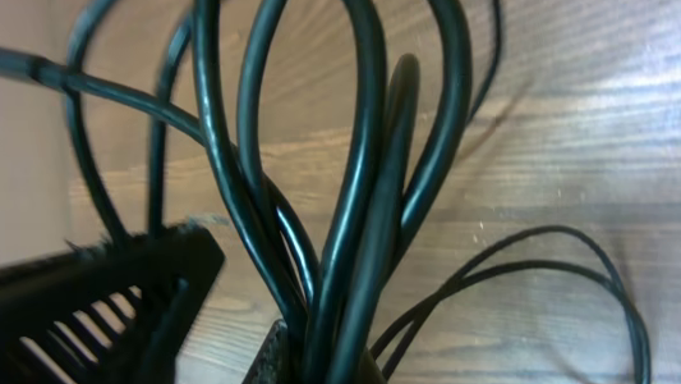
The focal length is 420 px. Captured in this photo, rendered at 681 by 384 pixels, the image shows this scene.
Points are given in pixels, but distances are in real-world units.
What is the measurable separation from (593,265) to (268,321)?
0.298 metres

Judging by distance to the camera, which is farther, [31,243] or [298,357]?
[31,243]

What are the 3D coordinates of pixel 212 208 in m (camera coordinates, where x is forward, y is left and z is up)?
(0.469, 0.146, -0.018)

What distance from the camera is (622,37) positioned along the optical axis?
240 millimetres

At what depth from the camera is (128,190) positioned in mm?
581

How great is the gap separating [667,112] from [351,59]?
218 millimetres

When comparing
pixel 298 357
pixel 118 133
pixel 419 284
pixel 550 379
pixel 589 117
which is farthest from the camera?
pixel 118 133

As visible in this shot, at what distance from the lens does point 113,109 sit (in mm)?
595

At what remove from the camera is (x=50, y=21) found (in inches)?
27.98

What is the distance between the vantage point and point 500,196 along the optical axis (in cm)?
28.5

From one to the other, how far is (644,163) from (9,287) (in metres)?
0.291

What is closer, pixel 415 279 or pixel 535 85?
pixel 535 85

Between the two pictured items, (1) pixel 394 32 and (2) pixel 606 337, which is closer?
(2) pixel 606 337

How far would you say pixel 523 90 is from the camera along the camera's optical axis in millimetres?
273

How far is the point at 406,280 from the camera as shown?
0.330 meters

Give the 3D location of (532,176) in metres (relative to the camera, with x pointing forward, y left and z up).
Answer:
(0.273, -0.125, 0.010)

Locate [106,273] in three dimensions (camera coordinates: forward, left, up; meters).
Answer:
(0.103, 0.060, -0.021)

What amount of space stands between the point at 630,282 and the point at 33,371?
0.284 meters

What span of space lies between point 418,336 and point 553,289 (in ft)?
0.354

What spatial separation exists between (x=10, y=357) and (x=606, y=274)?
28.4cm

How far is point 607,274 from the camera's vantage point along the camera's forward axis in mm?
251

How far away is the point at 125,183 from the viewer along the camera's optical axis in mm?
586

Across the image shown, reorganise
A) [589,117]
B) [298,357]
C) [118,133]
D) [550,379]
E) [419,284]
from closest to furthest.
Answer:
[298,357]
[589,117]
[550,379]
[419,284]
[118,133]
